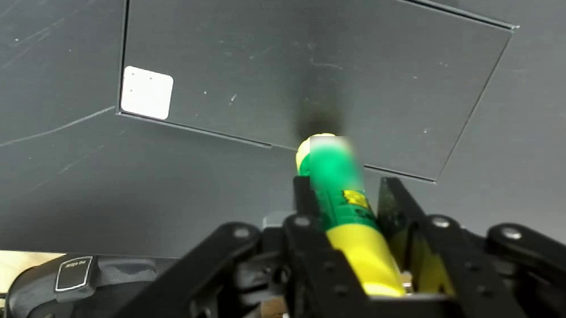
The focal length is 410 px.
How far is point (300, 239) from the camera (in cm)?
11.8
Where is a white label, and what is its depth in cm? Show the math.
Pixel: (145, 84)
Edges: (122, 87), (171, 98)
Apparent span = √((171 − 122)² + (98 − 87)²) = 50 px
Physical span ≈ 2.7 cm
Distance from the camera = focal length × physical span / apparent span = 410 × 2.7 / 50 = 22.1 cm
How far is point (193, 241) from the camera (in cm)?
37.8
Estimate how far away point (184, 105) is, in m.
0.233
